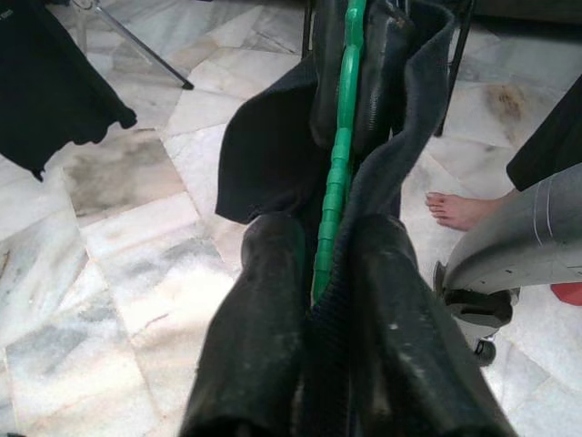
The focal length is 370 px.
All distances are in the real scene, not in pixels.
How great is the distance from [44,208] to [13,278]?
21.2 centimetres

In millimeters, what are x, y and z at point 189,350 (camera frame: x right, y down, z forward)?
(-231, 295, 815)

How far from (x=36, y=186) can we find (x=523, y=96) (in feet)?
5.028

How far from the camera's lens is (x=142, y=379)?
31.31 inches

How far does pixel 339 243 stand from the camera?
0.273 ft

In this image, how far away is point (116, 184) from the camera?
106.5cm

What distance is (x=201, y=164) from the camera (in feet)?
3.505

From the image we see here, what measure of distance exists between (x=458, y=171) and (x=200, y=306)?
789 millimetres

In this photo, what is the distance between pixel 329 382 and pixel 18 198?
1303 mm

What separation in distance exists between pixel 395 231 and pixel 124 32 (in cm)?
123.1

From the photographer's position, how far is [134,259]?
3.085ft

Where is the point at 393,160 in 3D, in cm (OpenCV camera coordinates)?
(2.5, -1.5, 9.2)

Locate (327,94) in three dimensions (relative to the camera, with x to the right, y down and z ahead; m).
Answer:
(0.010, -0.035, 0.104)

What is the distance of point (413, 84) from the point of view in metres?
0.091

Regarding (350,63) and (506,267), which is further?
(506,267)

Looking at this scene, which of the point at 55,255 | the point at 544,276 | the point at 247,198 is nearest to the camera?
the point at 247,198

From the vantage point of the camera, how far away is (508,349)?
0.767 meters

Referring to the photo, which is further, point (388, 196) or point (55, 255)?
point (55, 255)

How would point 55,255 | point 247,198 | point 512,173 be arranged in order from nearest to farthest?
point 247,198
point 512,173
point 55,255

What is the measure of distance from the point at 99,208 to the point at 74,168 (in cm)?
19.0

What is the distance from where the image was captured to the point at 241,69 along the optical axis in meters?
1.271

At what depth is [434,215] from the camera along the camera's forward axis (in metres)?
0.927

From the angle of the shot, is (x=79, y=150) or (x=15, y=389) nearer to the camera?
(x=15, y=389)
